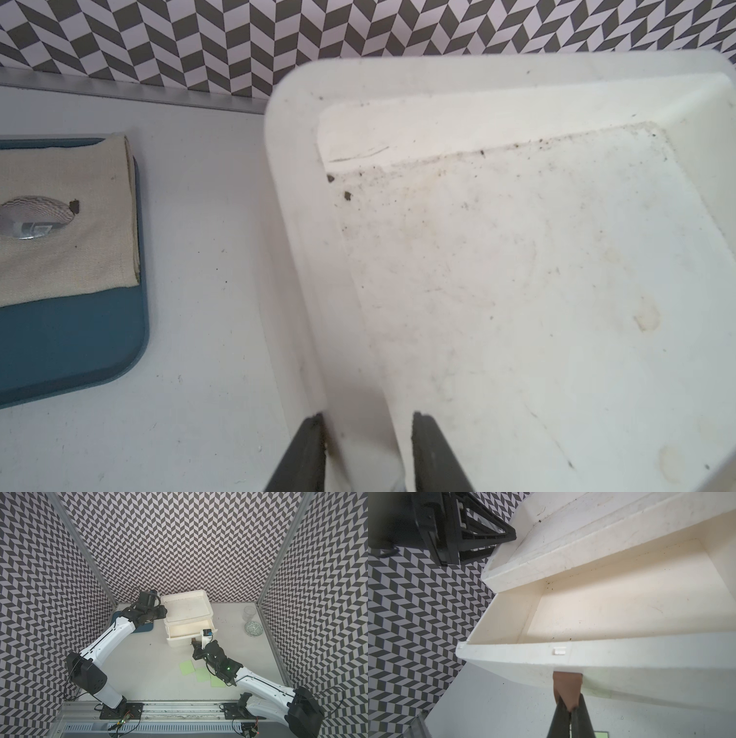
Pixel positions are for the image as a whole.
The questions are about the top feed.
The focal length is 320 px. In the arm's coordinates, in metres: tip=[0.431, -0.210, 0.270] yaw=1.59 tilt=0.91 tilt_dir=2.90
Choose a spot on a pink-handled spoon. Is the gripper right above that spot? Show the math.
Pink-handled spoon: pixel (27, 224)
Spot straight below the gripper: (354, 421)
Error right in the picture ≈ -0.228 m
Error up in the picture ≈ 0.133 m
Picture right, in the arm's axes = (cos(yaw), sin(yaw)) = (cos(1.59), sin(1.59)) = (-0.019, 1.000)
Picture up, in the arm's axes = (-sin(yaw), cos(yaw)) = (-1.000, -0.019)
Move = error right · picture right + error up · picture up = -0.228 · (-0.019, 1.000) + 0.133 · (-1.000, -0.019) = (-0.129, -0.231) m
Target = tip + move = (0.431, -0.210) + (-0.129, -0.231) = (0.302, -0.441) m
Distance to move = √((-0.129)² + (-0.231)²) = 0.265 m
Lined up (within 0.02 m)? 0.265 ≥ 0.02, so no
